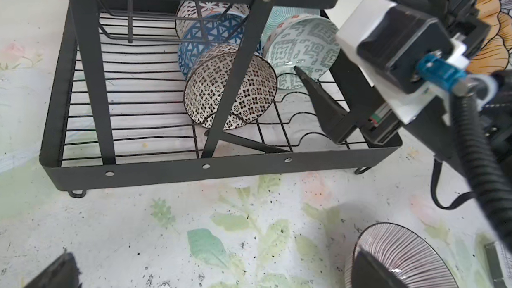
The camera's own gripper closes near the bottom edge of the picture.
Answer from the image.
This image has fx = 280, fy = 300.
### How far does the pinkish bowl located at <421, 280> sit to either side of the jaws? Round it.
right by 22 centimetres

### What distance along the pointing axis separates the jaws from the pinkish bowl located at <421, 280>? Round it.
12 centimetres

### Does pointing the jaws straight at the pinkish bowl located at <421, 280> require an upward or a downward shift in the gripper camera image?
down

